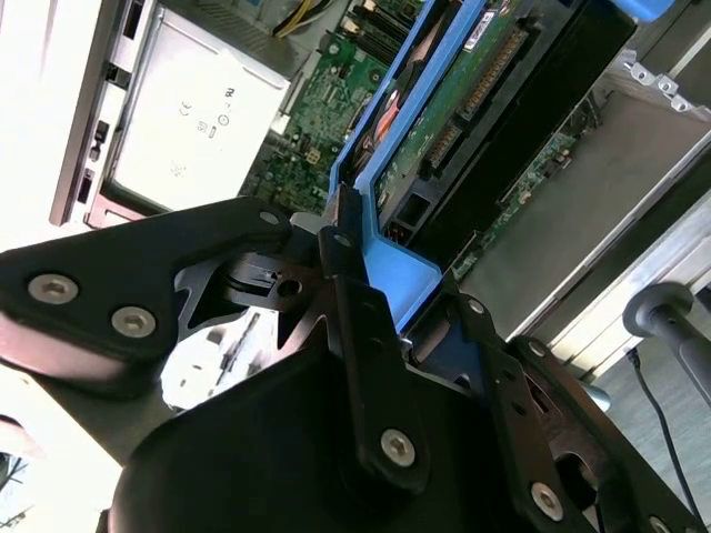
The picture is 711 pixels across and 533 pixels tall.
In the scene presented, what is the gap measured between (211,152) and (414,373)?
234mm

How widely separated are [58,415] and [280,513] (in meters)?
0.035

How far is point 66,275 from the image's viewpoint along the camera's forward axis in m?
0.068

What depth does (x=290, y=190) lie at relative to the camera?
1.446 feet

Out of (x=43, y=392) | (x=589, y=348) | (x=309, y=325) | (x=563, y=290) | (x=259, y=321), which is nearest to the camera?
(x=43, y=392)

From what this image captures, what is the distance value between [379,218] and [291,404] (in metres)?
0.082

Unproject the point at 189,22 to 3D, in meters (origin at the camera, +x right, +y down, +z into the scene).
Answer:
(-0.091, -0.133, 0.240)

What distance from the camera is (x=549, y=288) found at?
0.331 meters

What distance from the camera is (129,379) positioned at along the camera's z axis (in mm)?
65

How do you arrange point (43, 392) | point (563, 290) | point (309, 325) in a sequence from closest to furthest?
point (43, 392) → point (309, 325) → point (563, 290)

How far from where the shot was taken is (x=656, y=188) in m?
0.282

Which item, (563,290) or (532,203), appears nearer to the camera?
(563,290)

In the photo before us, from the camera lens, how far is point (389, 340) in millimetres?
84

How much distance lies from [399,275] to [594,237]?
245mm

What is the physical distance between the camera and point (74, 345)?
61mm

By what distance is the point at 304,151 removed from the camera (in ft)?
1.365

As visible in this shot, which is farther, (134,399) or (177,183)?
(177,183)

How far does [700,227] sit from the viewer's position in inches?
19.07

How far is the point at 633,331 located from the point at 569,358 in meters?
0.085

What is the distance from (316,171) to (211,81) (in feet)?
0.588

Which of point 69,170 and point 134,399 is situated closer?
point 134,399

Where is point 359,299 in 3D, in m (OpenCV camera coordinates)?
(0.001, 0.007, 0.091)

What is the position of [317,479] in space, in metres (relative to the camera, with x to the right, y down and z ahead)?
(-0.005, 0.030, 0.061)
